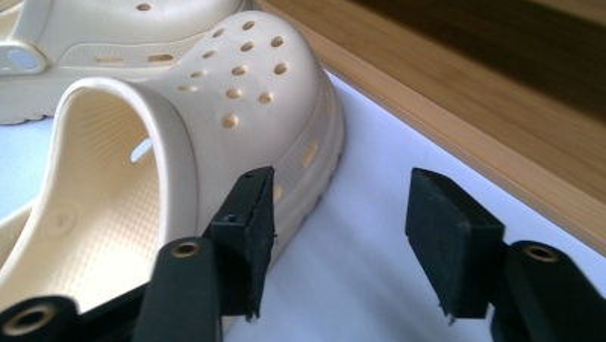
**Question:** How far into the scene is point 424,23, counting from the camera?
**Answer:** It's about 269 mm away.

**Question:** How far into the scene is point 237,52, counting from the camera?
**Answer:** It's about 181 mm away.

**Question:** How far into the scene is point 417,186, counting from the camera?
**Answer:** It's about 96 mm away.

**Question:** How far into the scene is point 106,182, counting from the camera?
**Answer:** It's about 167 mm away.

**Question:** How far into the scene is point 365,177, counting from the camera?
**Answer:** It's about 201 mm away.

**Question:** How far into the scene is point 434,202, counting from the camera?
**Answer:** It's about 85 mm away.

